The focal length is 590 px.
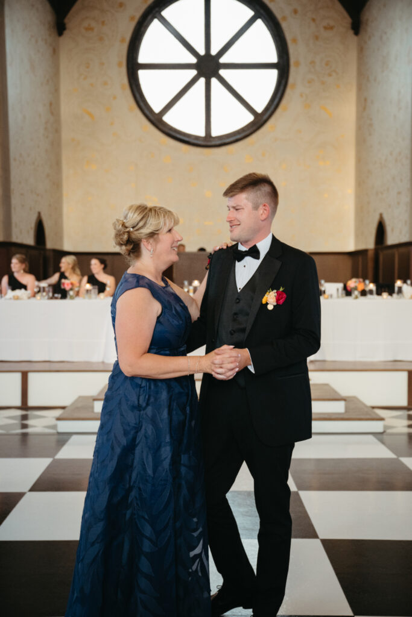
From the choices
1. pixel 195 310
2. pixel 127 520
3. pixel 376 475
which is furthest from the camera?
pixel 376 475

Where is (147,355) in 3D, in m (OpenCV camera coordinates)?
(-0.18, 0.15, 1.80)

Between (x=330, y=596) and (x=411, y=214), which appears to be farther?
(x=411, y=214)

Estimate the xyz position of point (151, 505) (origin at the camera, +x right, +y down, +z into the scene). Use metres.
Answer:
(-0.17, 0.60, 1.79)

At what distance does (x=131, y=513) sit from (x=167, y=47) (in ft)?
41.7

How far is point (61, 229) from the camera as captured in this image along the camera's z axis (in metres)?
12.9

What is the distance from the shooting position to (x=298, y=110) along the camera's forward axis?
12.7 m

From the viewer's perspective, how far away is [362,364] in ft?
18.2

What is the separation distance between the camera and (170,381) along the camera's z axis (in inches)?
73.9

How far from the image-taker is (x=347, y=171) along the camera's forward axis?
42.1ft

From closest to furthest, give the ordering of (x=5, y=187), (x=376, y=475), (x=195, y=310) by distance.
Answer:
(x=195, y=310) → (x=376, y=475) → (x=5, y=187)

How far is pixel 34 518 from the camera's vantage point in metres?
2.79

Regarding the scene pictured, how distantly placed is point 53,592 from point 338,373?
3672 millimetres

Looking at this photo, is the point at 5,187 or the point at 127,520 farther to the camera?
the point at 5,187

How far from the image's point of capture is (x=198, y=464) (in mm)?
1896

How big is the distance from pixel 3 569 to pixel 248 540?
3.36 feet

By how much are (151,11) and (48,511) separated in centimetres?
1218

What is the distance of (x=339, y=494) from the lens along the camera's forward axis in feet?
10.2

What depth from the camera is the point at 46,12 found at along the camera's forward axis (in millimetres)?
11703

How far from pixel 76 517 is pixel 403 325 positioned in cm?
412

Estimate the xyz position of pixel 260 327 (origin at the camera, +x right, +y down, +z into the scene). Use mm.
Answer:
(178, 62, 1921)

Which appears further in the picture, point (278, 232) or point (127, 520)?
point (278, 232)

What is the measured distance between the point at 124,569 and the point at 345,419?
2.80m
